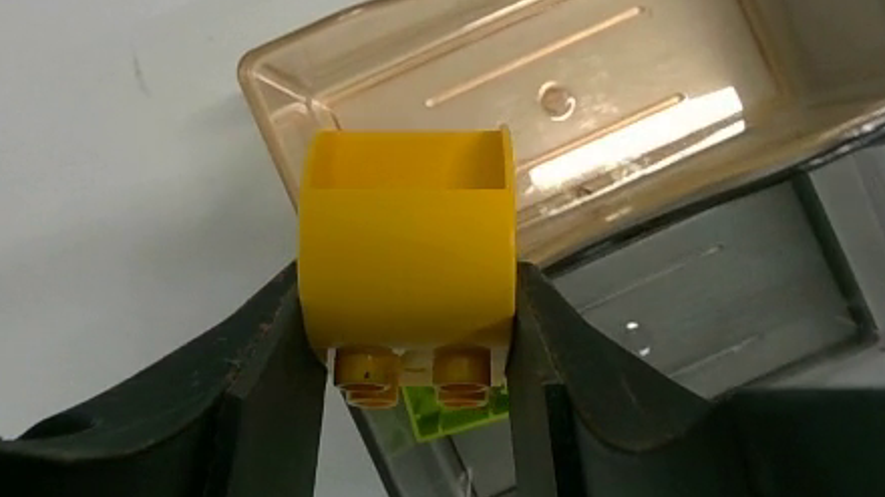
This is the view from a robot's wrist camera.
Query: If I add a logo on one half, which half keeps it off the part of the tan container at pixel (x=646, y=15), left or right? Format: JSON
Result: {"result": "left"}
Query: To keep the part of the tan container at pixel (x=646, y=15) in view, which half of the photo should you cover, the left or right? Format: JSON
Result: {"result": "left"}
